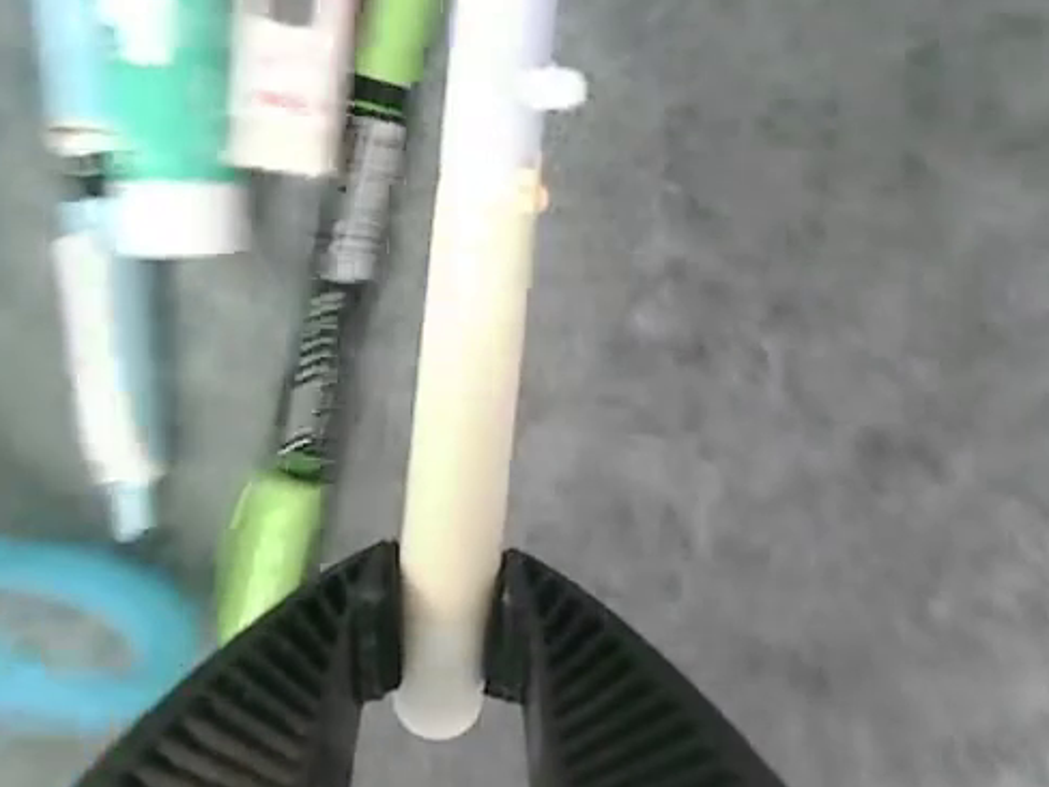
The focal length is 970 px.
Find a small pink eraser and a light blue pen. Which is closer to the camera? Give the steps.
Small pink eraser: at (293, 29), depth ≈ 15.9 cm
Light blue pen: at (97, 319), depth ≈ 17.9 cm
Depths: 15.9 < 17.9
Closer: small pink eraser
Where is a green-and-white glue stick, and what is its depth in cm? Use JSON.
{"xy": [162, 61], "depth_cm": 15.8}
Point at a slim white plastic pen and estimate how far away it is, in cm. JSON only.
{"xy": [484, 231], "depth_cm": 12.3}
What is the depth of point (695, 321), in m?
0.184
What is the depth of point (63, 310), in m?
0.180
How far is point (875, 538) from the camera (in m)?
0.198
